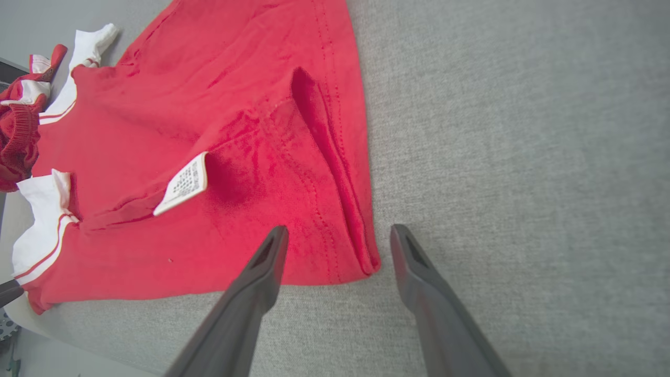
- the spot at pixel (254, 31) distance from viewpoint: 16.5cm
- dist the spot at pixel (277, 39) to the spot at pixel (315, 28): 2.6cm
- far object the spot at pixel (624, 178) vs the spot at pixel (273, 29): the spot at pixel (273, 29)
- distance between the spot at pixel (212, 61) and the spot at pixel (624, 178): 22.0cm
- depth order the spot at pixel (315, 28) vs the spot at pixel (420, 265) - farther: the spot at pixel (315, 28)
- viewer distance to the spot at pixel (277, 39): 15.6cm
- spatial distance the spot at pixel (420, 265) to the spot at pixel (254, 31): 17.0cm
